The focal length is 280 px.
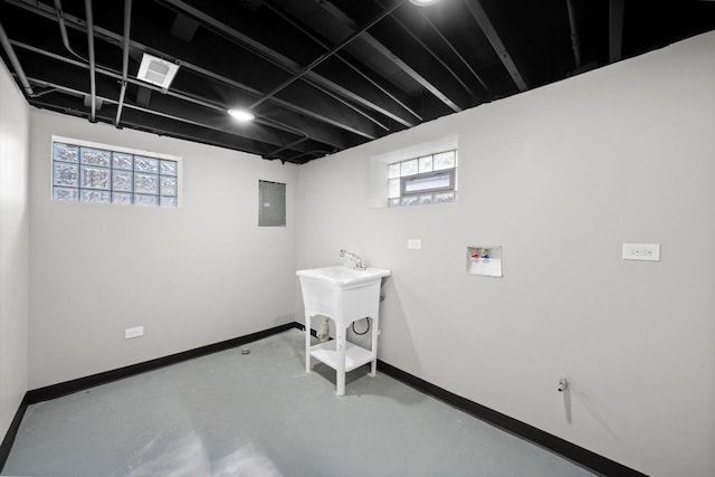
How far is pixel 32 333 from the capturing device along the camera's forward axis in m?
2.22

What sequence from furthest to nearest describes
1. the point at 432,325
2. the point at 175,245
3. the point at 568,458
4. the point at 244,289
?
1. the point at 244,289
2. the point at 175,245
3. the point at 432,325
4. the point at 568,458

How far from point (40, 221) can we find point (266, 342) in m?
2.39

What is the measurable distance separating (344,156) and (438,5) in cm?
198

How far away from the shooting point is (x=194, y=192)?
305 centimetres

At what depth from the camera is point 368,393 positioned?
8.03ft

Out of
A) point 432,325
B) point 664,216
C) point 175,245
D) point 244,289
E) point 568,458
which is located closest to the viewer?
point 664,216

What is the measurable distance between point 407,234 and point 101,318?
9.50 ft

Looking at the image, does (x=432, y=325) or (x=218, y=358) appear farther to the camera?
(x=218, y=358)

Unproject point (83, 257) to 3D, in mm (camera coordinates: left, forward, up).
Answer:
(2391, 2422, -166)

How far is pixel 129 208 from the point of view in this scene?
2.62 meters

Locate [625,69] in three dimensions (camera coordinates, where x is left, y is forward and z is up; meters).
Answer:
(-1.52, 1.58, 0.96)

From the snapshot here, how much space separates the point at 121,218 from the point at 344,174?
2.24 metres

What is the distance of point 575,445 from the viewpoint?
5.68ft

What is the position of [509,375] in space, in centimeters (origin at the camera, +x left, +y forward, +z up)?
(-110, 200, -99)

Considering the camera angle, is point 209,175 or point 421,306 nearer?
point 421,306

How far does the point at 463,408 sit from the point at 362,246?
1.72 m

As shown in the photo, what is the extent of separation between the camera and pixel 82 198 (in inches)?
97.6

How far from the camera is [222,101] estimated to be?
217 centimetres

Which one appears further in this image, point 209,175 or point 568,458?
point 209,175

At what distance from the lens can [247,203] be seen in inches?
137

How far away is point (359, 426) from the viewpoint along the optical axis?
203 centimetres

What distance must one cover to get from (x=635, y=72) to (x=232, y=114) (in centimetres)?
266
